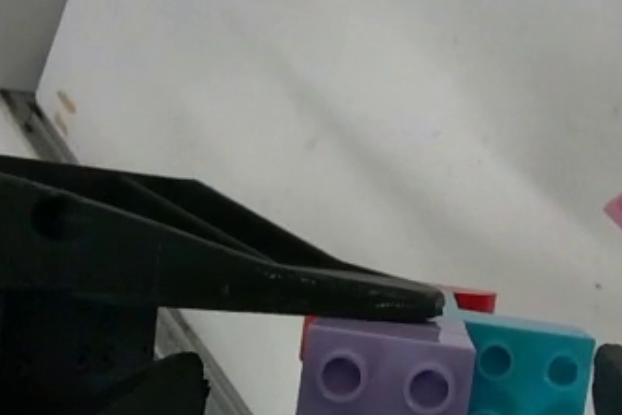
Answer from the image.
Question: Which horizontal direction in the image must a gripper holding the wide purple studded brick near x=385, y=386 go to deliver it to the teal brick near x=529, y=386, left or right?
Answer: right

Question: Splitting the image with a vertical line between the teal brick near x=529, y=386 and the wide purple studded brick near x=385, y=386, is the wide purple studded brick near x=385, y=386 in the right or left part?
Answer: left

